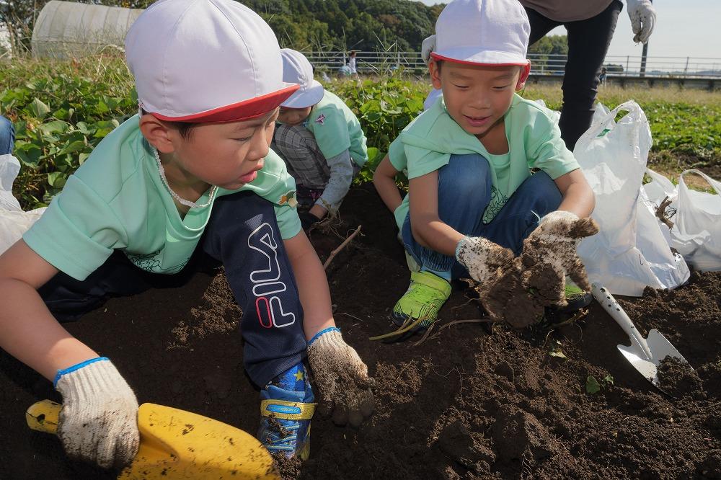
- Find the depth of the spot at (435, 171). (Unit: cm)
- 128.7 centimeters.
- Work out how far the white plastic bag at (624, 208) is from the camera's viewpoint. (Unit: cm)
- 137.6 centimeters.
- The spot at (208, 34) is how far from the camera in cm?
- 87.8 centimeters.
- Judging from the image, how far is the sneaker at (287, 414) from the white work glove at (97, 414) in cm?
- 25.8 centimeters.
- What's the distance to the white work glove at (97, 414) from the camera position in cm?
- 88.8 centimeters.
